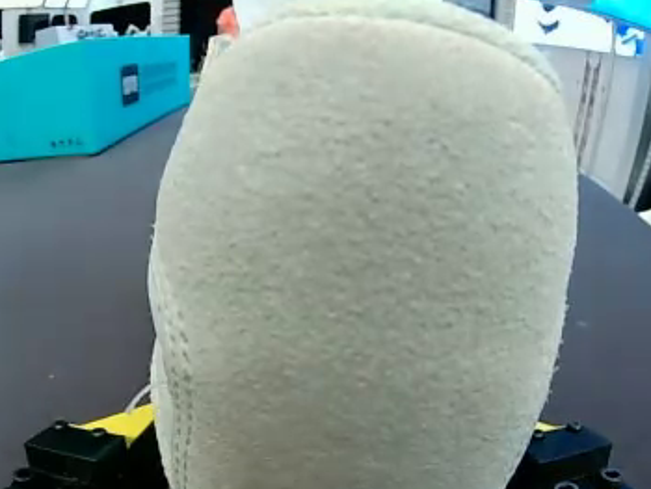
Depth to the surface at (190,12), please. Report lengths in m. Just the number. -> 4.486
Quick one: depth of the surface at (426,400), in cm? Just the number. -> 4.4
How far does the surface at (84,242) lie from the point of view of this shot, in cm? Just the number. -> 22.6
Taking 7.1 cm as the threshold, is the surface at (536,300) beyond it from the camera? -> No.
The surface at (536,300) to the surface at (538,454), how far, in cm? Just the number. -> 4.3
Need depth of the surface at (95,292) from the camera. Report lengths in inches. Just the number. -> 7.2
